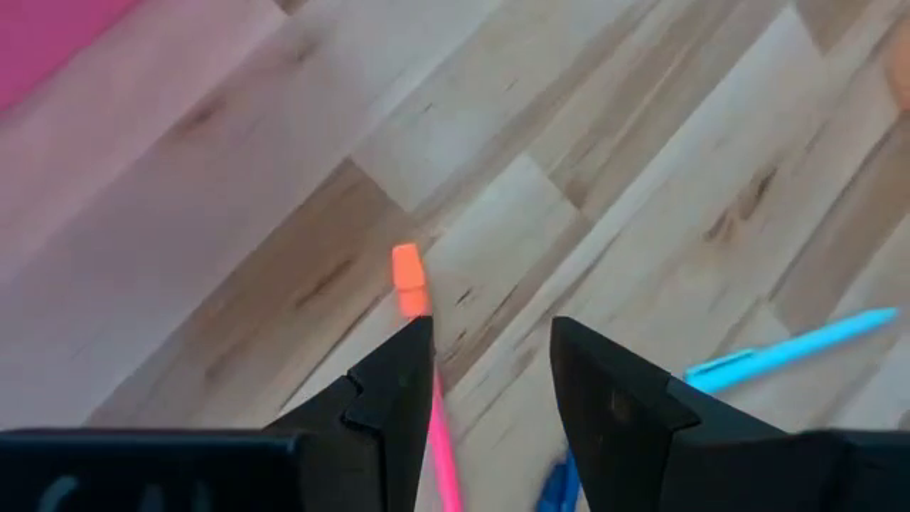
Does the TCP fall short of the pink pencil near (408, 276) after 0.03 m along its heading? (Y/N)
Y
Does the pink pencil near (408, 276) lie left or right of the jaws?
Left
